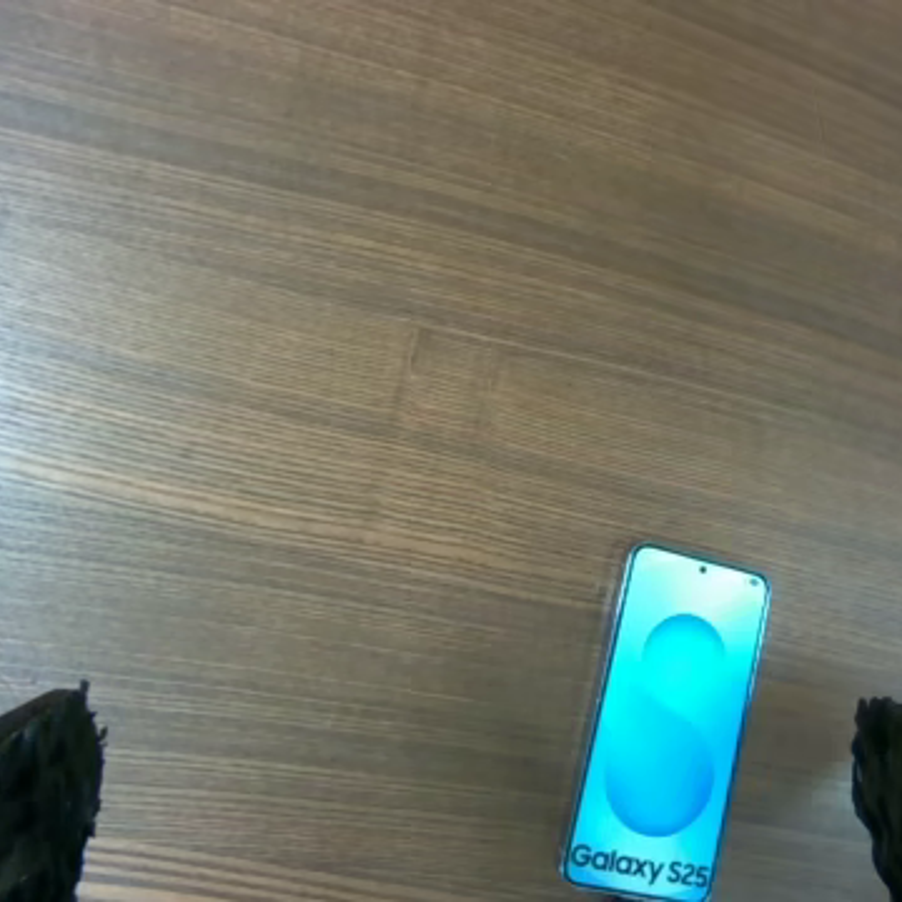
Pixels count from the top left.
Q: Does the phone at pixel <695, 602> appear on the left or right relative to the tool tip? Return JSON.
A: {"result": "right"}
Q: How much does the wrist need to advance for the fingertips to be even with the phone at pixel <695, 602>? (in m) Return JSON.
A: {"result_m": 0.223}
